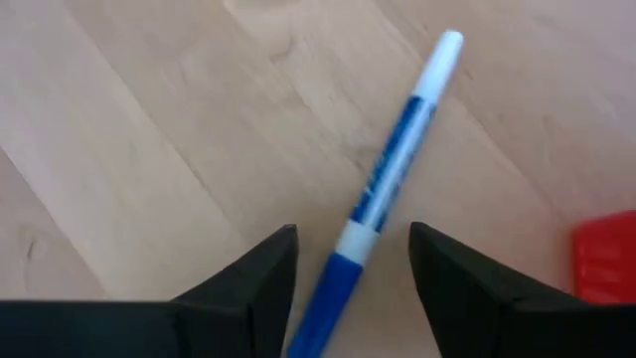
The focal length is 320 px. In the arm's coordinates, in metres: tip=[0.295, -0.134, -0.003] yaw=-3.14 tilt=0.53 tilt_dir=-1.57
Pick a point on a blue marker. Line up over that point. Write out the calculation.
Blue marker: at (383, 194)
Spot straight below the gripper: (350, 235)
Offset right in the image: about 0.012 m
Offset up in the image: about 0.015 m
Image right, in the arm's axes = (cos(yaw), sin(yaw)) = (cos(-3.14), sin(-3.14)) = (-1.000, -0.002)
Image up, in the arm's axes = (-sin(yaw), cos(yaw)) = (0.002, -1.000)
Move = offset right * image right + offset up * image up = 0.012 * (-1.000, -0.002) + 0.015 * (0.002, -1.000) = (-0.012, -0.015) m
Goal = tip + move = (0.295, -0.134) + (-0.012, -0.015) = (0.283, -0.149) m
Length of the move = sqrt((-0.012)^2 + (-0.015)^2) = 0.019 m
Lined up to begin with (within 0.02 m)? 0.019 < 0.02, so yes
